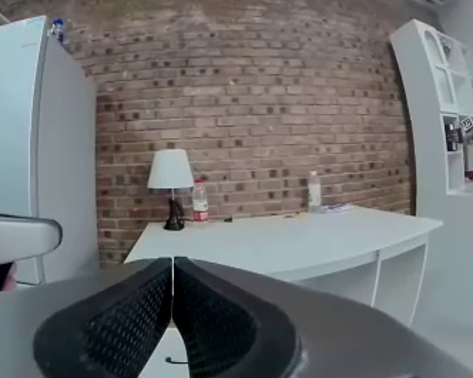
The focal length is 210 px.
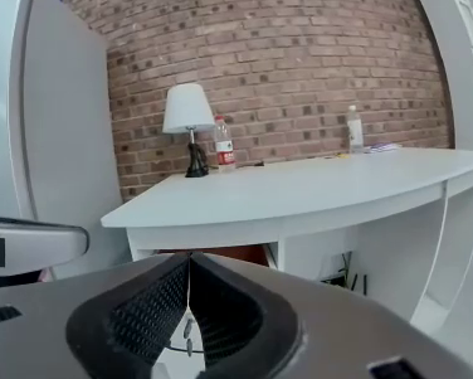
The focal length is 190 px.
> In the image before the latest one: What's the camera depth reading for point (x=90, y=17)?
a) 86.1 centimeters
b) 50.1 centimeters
a
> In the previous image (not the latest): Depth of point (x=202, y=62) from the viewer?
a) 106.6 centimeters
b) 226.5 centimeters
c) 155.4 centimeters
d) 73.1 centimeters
a
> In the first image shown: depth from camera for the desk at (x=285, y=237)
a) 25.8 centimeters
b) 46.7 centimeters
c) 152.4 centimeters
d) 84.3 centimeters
d
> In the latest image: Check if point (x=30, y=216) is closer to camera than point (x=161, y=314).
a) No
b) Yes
a
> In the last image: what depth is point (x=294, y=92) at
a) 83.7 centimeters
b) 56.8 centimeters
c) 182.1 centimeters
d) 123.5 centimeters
a
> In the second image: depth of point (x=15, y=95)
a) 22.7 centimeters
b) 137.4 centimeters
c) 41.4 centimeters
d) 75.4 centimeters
a
